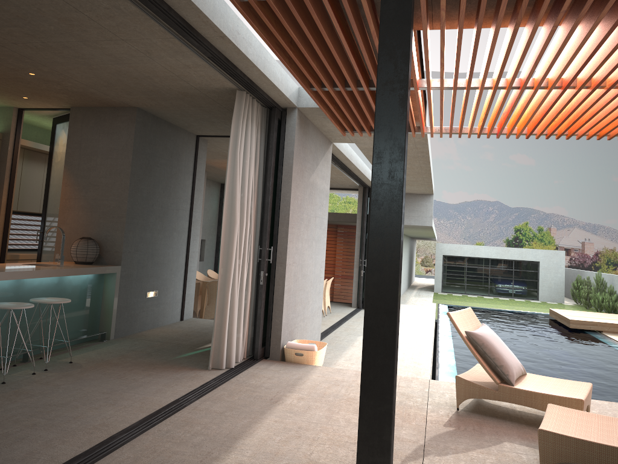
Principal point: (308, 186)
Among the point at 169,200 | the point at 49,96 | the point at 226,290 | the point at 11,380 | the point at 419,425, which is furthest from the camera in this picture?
the point at 169,200

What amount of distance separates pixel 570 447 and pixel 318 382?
252 centimetres

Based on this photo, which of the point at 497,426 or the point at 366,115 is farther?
the point at 366,115

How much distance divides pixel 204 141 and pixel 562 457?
6961 mm

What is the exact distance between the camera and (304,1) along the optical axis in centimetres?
314

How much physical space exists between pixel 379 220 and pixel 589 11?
2298 mm

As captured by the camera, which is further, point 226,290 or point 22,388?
point 226,290

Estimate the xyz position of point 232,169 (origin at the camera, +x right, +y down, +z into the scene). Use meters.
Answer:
(-0.81, -0.19, 5.69)

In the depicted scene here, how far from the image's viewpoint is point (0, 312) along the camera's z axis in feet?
16.7

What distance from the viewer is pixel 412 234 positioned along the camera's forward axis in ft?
85.0

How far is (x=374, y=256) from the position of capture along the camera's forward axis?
6.59 ft

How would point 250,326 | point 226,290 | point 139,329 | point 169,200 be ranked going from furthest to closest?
1. point 169,200
2. point 139,329
3. point 250,326
4. point 226,290

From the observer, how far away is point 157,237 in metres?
7.55

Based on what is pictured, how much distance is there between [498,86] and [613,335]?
1044cm

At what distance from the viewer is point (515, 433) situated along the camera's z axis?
4154 millimetres

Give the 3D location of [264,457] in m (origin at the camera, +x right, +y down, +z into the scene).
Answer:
(-0.29, 1.71, 3.38)

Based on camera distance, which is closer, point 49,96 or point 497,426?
point 497,426

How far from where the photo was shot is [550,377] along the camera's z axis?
4.89 m

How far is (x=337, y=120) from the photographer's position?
6.36 metres

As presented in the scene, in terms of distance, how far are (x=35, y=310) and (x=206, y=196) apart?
10.2 meters

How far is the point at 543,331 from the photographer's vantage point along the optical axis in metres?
12.1

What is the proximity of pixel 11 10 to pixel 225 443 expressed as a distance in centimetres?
353

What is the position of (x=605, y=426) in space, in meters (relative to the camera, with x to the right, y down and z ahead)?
(2.00, 1.61, 3.60)
